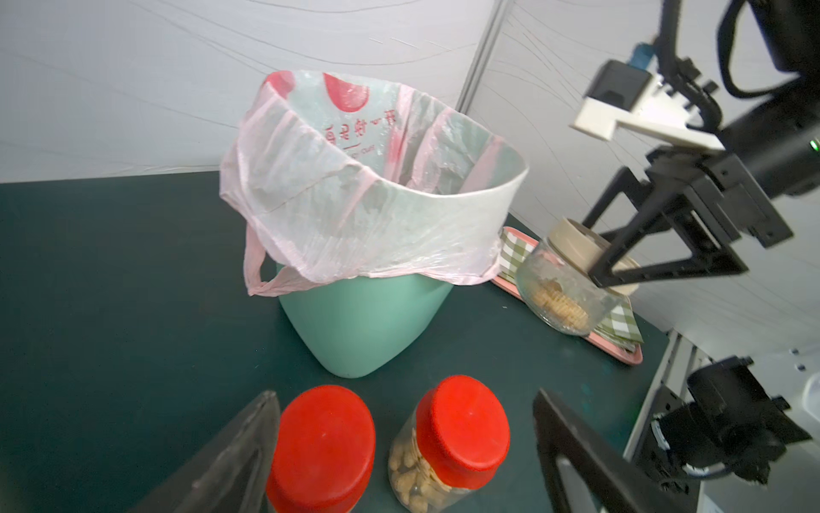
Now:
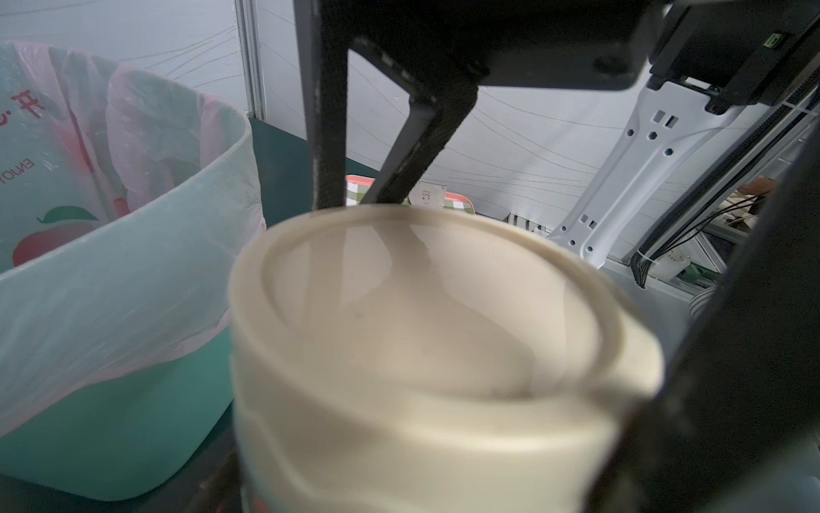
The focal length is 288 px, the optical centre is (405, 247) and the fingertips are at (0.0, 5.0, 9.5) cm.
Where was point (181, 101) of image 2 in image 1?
[475, 136]
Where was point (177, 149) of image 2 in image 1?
[454, 164]
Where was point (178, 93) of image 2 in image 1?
[476, 131]
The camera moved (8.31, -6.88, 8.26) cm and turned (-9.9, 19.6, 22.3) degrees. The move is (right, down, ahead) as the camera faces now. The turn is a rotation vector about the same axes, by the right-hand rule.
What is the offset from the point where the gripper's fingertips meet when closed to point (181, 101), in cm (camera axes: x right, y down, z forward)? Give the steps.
Same point in image 1: (475, 136)
Lens distortion: small
Corrected for the turn = (475, 136) rotated by (9.9, -19.6, -22.3) degrees = (317, 74)
Shift in x = 317 - 181 = 136 px
Pixels from centre = 317 - 405 = -88 px
Depth = (focal length · move right - pixels from centre · move ahead) / shift = (288 · 8.31 - (-88) · 8.26) / 136 = (2393.28 - (-726.88)) / 136 = 3120.16 / 136 = 22.9 cm
Right of the camera ≈ -17.9 cm
Down from the camera ≈ -10.9 cm
Offset = (right, down, depth) - fingertips = (-17.9, -10.9, 22.9) - (0.0, 5.0, 9.5) = (-17.9, -15.9, 13.4) cm
Would closing now pinch that exact spot? no
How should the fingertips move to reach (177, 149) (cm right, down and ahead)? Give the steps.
Same point in image 1: (454, 164)
Lens distortion: small
Corrected for the turn = (454, 164) rotated by (9.9, -19.6, -22.3) degrees = (308, 111)
Shift in x = 308 - 177 = 131 px
Pixels from centre = 308 - 405 = -97 px
Depth = (focal length · move right - pixels from centre · move ahead) / shift = (288 · 8.31 - (-97) · 8.26) / 131 = (2393.28 - (-801.22)) / 131 = 3194.5 / 131 = 24.4 cm
Right of the camera ≈ -19.4 cm
Down from the camera ≈ -7.8 cm
Offset = (right, down, depth) - fingertips = (-19.4, -7.8, 24.4) - (0.0, 5.0, 9.5) = (-19.4, -12.8, 14.9) cm
Would closing now pinch that exact spot? no
